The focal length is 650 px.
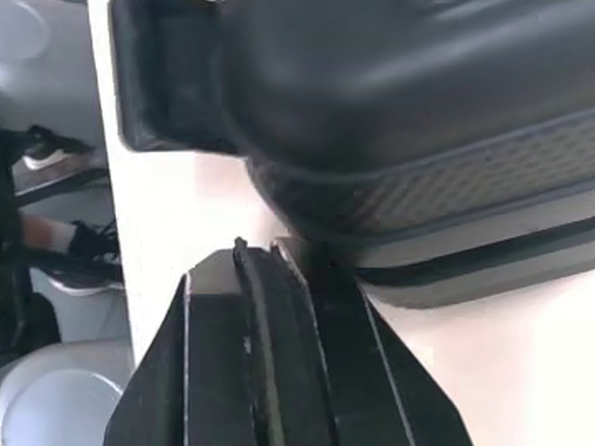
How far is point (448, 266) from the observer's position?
100mm

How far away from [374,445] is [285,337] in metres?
0.014

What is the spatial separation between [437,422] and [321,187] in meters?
0.026

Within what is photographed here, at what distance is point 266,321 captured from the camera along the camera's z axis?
6.9cm

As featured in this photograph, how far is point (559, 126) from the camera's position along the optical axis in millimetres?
67

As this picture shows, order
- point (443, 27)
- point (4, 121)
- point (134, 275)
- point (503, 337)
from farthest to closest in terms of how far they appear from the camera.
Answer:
point (4, 121) → point (134, 275) → point (503, 337) → point (443, 27)

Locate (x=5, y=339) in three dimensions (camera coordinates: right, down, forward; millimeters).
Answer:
(-127, 51, 270)

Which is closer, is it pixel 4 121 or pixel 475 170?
pixel 475 170

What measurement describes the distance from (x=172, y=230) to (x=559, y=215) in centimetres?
7.4

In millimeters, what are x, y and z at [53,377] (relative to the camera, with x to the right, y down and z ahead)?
(-97, 61, 248)

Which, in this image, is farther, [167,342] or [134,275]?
[134,275]

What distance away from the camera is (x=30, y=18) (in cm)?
37.0

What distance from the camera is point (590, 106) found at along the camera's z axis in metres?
0.065

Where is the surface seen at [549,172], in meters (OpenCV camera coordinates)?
(0.027, -0.006, 0.074)

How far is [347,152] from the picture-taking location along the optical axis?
0.066 metres

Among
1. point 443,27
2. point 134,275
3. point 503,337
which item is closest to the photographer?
point 443,27

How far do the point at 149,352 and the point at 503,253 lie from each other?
0.055 meters

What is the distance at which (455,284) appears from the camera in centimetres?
10.4

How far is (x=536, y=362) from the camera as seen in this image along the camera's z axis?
104 millimetres

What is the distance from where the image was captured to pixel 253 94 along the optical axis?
0.222 feet

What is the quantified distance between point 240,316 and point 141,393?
0.014m

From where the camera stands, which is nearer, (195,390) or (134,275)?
(195,390)
